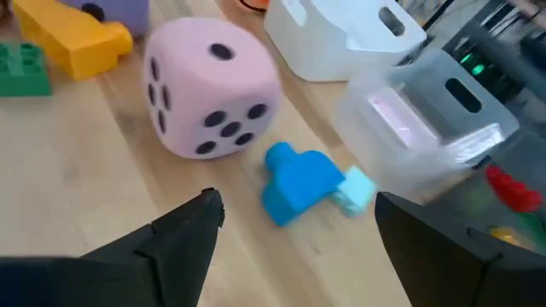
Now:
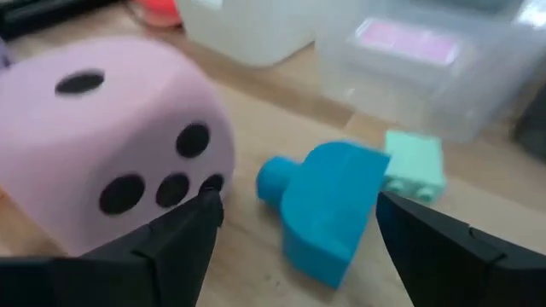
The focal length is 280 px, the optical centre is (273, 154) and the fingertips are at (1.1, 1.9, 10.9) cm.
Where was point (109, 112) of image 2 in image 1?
[232, 79]
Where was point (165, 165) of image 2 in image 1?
[237, 115]
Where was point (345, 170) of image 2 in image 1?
[318, 172]
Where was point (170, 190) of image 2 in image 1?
[229, 129]
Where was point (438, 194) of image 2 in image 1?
[359, 213]
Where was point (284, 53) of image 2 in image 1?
[321, 78]
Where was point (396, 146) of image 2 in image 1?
[352, 175]
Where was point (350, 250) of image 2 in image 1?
[302, 209]
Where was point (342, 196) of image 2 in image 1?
[309, 184]
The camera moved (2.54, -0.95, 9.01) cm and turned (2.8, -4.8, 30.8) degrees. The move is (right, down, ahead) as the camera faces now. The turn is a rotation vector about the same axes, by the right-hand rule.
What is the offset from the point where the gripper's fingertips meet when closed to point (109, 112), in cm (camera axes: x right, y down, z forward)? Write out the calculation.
Same point in image 1: (232, 79)
Lens distortion: small
Without the rotation = (232, 79) rotated by (-2.8, 4.8, -30.8) degrees = (227, 118)
Shift in x = 227 - 109 = 118 px
Pixels from centre = 227 - 273 = -46 px
Depth = (focal length × move right - pixels from centre × move ahead) / shift = (280 × 2.54 - (-46) × 9.01) / 118 = (711.2 - (-414.46)) / 118 = 1125.66 / 118 = 9.5 cm
Right of the camera = (x - centre x) × depth / focal length = (109 - 273) × 9.5 / 280 = -5.6 cm
Down from the camera = (y - centre y) × depth / focal length = (112 - 154) × 9.5 / 280 = -1.4 cm
Offset = (right, down, depth) - fingertips = (-5.6, -1.4, 9.5) - (1.1, 1.9, 10.9) = (-6.7, -3.3, -1.4) cm
Between the fingers? no
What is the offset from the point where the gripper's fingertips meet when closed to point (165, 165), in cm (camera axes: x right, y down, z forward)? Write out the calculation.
Same point in image 1: (237, 115)
Lens distortion: small
Without the rotation = (237, 115) rotated by (-2.8, 4.8, -30.8) degrees = (249, 146)
Shift in x = 249 - 165 = 84 px
Pixels from centre = 249 - 273 = -24 px
Depth = (focal length × move right - pixels from centre × move ahead) / shift = (280 × 2.54 - (-24) × 9.01) / 84 = (711.2 - (-216.24)) / 84 = 927.44 / 84 = 11.0 cm
Right of the camera = (x - centre x) × depth / focal length = (165 - 273) × 11.0 / 280 = -4.2 cm
Down from the camera = (y - centre y) × depth / focal length = (165 - 154) × 11.0 / 280 = 0.4 cm
Offset = (right, down, depth) - fingertips = (-4.2, 0.4, 11.0) - (1.1, 1.9, 10.9) = (-5.3, -1.5, 0.1) cm
Between the fingers? no
